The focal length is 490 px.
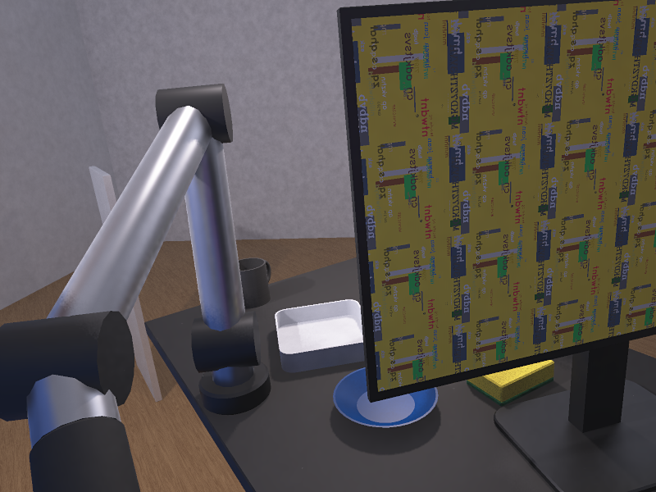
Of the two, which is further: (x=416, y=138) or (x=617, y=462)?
(x=617, y=462)

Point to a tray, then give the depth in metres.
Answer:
[319, 334], 0.910 metres

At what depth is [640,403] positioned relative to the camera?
63.7cm

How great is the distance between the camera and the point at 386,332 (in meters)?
0.477

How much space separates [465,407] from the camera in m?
0.677

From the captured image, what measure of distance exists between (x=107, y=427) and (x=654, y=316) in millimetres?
572

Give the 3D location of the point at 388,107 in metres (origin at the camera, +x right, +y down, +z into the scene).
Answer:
(0.051, -0.117, 0.415)

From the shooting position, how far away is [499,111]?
1.446ft

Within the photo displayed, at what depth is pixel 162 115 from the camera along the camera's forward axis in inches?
25.34

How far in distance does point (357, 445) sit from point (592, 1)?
0.546 m

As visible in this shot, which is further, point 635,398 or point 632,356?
point 632,356

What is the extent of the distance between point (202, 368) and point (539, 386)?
0.483 meters

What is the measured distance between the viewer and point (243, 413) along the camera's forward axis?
711 millimetres

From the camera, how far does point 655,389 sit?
26.68 inches

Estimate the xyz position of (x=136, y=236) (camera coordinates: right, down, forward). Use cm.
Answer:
(-19.0, -0.9, 48.7)

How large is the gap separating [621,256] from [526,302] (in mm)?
117

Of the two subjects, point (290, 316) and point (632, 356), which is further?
point (290, 316)

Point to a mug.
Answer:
(255, 281)

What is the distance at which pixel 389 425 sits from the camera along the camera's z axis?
2.043 ft
